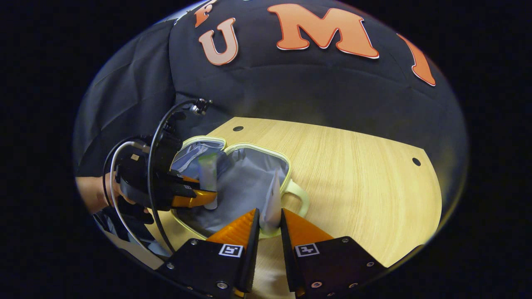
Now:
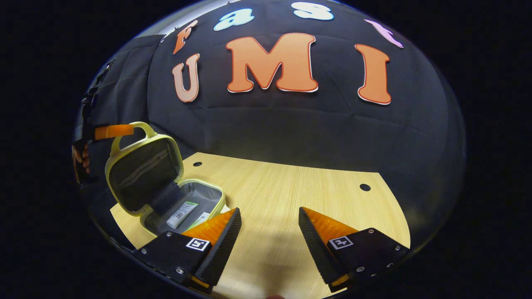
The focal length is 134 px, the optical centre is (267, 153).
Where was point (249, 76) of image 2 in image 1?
[302, 35]
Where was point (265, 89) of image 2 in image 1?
[324, 49]
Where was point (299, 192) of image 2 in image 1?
[362, 159]
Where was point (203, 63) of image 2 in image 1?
[241, 26]
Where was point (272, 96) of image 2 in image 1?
[331, 57]
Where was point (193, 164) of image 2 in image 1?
[233, 129]
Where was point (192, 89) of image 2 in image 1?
[229, 51]
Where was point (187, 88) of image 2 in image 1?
[221, 50]
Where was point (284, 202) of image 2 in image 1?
[350, 169]
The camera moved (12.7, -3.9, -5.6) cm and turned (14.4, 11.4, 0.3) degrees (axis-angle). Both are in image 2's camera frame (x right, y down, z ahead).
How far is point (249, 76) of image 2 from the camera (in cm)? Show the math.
Same point in image 1: (302, 35)
Lens distortion: too large to triangulate
Depth ~ 44.4 cm
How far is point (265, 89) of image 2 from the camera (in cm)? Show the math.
Same point in image 1: (324, 49)
Lens distortion: too large to triangulate
Depth ~ 46.1 cm
